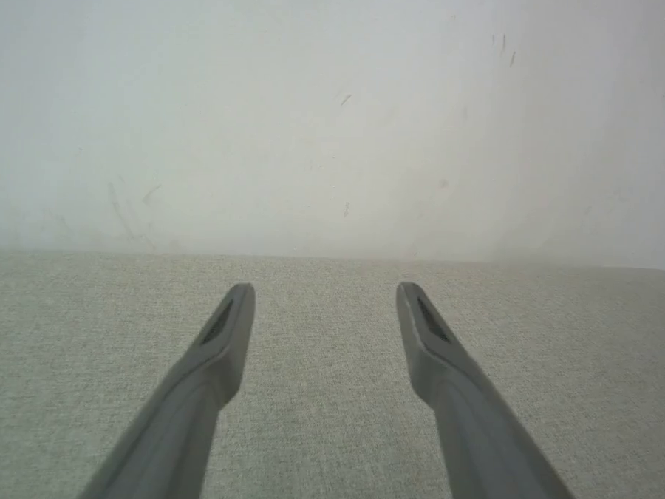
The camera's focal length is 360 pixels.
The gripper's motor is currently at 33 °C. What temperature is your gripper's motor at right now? 33 °C
What depth would a depth sensor at the camera report for the white wall near x=311, y=111? The camera sees the white wall near x=311, y=111 at a depth of 38.8 centimetres.
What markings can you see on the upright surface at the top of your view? It has a few short dark scuffs and some faint smudges.
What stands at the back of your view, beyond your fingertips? A whitish wall
What's the distance from my viewpoint to the spot at pixel x=241, y=202? The depth of the spot at pixel x=241, y=202 is 43.4 centimetres.
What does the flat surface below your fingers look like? Plain grey with a fine, speckled texture
More than 50 centimetres between the camera and the spot at pixel x=638, y=378? Yes or no? no
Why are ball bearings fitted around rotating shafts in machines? They reduce friction by letting the shaft roll on balls instead of sliding against its support.
